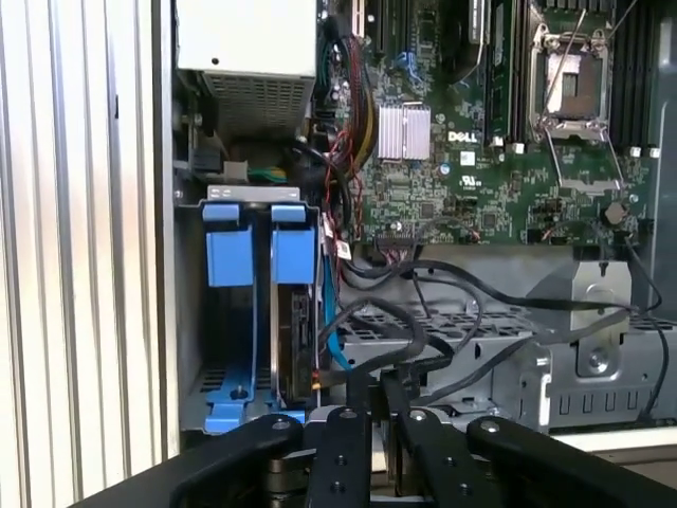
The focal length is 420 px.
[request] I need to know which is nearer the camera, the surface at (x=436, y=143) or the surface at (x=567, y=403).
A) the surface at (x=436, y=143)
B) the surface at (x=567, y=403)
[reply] B
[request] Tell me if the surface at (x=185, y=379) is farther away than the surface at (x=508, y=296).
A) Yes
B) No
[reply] B
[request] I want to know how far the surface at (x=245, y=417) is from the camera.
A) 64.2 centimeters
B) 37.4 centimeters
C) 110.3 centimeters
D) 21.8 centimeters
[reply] D
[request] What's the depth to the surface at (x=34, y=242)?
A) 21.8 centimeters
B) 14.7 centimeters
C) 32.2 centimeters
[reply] C
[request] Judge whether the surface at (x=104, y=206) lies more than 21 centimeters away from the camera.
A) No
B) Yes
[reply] B
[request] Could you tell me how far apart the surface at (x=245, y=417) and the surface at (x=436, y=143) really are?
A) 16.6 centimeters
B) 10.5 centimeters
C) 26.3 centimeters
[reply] C
